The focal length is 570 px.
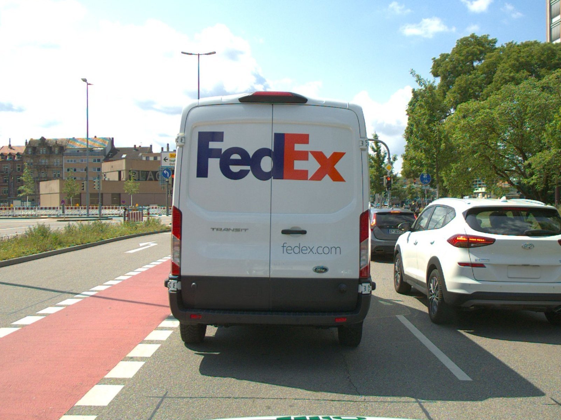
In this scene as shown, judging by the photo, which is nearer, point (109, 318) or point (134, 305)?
point (109, 318)

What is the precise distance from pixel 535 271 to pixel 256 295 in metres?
3.66

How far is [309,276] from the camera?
207 inches

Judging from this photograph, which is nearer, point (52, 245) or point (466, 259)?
point (466, 259)

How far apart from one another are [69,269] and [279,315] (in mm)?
9099

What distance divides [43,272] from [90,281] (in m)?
1.95

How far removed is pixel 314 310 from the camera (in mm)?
5307

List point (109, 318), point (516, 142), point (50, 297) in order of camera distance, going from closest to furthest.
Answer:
point (109, 318)
point (50, 297)
point (516, 142)

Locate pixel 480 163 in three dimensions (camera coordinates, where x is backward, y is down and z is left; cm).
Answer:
(-3669, -289, -1303)

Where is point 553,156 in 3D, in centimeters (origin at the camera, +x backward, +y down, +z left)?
(-2812, -255, -1371)

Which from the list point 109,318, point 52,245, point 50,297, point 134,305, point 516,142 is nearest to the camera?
point 109,318

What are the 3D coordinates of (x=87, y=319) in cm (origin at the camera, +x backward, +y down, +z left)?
(-755, 138, 255)

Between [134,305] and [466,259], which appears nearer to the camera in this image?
[466,259]

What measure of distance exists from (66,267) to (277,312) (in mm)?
9393

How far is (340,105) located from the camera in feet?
17.8

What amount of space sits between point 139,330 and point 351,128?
3.55 meters

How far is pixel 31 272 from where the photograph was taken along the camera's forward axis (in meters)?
12.4

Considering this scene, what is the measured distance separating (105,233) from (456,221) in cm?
1787

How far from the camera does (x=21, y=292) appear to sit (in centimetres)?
968

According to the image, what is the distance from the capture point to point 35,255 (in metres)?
14.7

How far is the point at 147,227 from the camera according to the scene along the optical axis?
98.0ft

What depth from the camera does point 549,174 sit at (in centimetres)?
3474

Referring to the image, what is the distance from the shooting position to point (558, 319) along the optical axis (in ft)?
24.7
